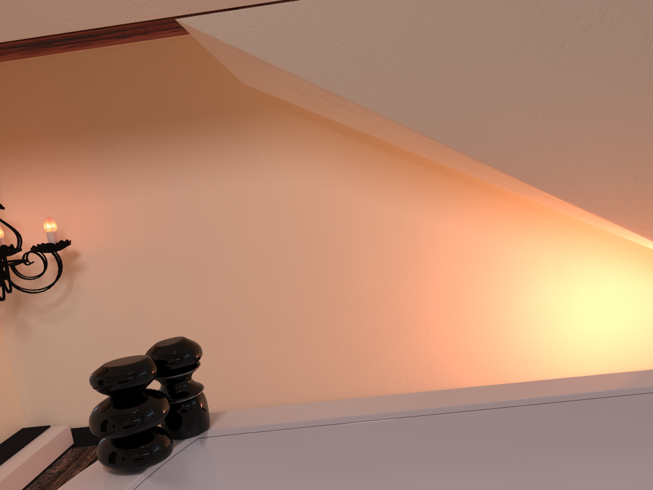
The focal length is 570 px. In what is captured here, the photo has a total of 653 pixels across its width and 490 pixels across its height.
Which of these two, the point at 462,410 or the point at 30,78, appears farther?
the point at 30,78

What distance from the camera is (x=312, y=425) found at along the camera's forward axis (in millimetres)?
1211

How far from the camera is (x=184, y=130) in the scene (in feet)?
8.69

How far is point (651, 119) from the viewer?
1.51 metres

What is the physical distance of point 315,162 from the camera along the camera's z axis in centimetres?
264

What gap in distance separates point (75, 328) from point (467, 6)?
2.38 m

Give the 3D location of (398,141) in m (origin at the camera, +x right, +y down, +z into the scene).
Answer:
(0.24, -0.43, 1.92)

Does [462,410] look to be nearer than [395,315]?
Yes

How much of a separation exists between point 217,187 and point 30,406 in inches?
59.5

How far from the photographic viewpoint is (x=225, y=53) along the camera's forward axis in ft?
4.94

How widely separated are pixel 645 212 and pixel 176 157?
1956 mm

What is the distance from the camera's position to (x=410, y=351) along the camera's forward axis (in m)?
2.76

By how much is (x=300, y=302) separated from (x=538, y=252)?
115cm

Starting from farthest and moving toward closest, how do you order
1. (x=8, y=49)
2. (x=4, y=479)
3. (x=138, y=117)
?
(x=138, y=117) → (x=4, y=479) → (x=8, y=49)

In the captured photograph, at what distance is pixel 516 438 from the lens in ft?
3.92

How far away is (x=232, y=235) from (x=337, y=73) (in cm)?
143

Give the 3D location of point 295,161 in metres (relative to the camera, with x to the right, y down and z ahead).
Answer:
(-0.14, -0.50, 2.64)

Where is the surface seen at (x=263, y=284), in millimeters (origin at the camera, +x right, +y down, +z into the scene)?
(-304, 84, 2736)

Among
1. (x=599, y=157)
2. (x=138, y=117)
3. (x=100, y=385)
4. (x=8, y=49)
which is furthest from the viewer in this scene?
(x=138, y=117)

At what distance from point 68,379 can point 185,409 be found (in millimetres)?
2007

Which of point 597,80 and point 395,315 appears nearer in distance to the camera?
point 597,80

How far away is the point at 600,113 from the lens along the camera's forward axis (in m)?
1.50

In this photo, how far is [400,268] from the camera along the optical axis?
2686 millimetres
